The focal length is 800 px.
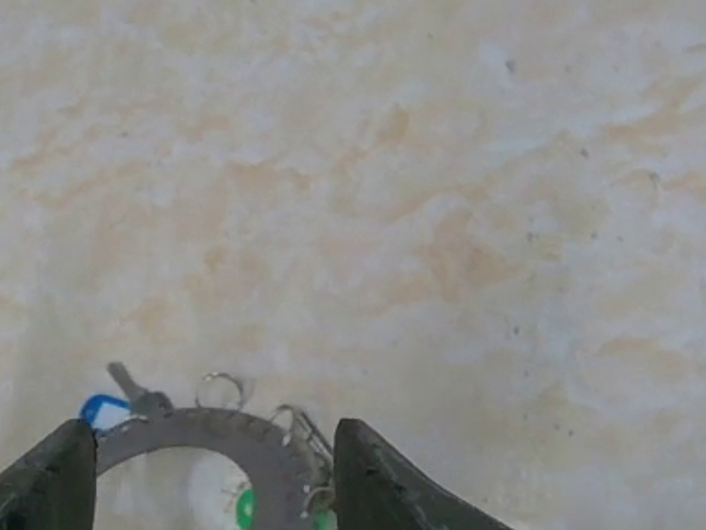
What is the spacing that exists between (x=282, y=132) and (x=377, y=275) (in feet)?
0.321

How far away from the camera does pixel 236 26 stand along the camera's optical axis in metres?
0.454

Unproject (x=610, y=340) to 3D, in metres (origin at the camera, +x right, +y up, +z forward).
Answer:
(0.101, -0.030, 0.334)

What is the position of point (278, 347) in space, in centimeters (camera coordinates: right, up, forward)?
(-3.7, -4.0, 38.7)

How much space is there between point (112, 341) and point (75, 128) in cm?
14.4

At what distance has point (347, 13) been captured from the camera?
42.8 cm

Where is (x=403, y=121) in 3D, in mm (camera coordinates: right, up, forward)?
(22, 68, 398)

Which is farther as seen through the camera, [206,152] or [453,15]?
[206,152]

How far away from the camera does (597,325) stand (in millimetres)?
337

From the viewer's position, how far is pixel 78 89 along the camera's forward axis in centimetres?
49.1

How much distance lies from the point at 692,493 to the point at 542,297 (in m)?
0.093

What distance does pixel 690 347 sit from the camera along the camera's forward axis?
322 millimetres

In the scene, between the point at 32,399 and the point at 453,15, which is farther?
the point at 32,399

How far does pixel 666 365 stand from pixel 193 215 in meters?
0.240

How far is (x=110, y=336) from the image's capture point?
42.8 cm

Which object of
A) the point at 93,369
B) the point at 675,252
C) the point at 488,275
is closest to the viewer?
the point at 675,252

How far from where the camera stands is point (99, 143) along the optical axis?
472 mm

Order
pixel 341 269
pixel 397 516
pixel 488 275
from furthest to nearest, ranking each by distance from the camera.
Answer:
1. pixel 341 269
2. pixel 488 275
3. pixel 397 516

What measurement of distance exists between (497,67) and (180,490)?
251 mm

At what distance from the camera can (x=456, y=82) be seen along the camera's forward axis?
39.2 centimetres

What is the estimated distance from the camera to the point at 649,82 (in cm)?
35.9

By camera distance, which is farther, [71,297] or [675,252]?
[71,297]

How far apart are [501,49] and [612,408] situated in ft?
0.560
